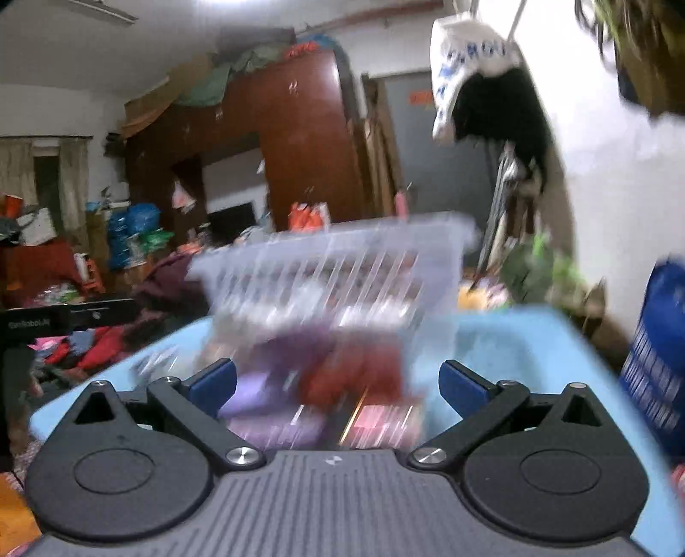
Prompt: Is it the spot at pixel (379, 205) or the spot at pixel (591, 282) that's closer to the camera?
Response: the spot at pixel (591, 282)

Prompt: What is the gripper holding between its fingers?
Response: Nothing

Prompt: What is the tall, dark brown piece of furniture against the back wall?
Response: A wardrobe or cabinet

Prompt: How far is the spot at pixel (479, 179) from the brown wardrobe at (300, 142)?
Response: 5.1 feet

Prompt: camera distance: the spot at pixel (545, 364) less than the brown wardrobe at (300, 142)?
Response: yep

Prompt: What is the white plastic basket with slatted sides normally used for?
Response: Holding and storing things

